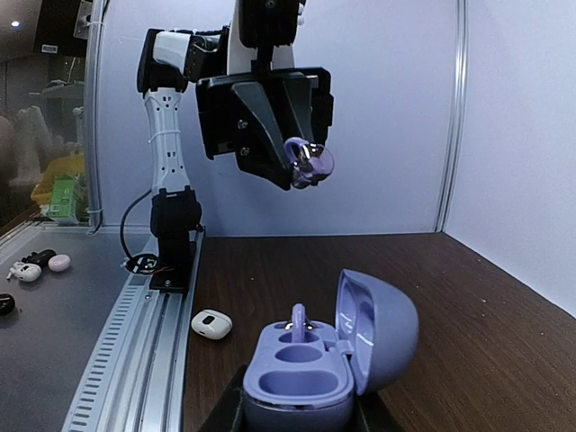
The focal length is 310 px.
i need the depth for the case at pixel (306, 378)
Somewhere near 6.6 centimetres.
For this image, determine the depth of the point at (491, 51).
It's 64.2 centimetres away.
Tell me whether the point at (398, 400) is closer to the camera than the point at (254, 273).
yes
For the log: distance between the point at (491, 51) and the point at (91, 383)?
They're about 109.1 centimetres apart.
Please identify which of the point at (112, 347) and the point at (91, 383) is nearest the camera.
The point at (91, 383).
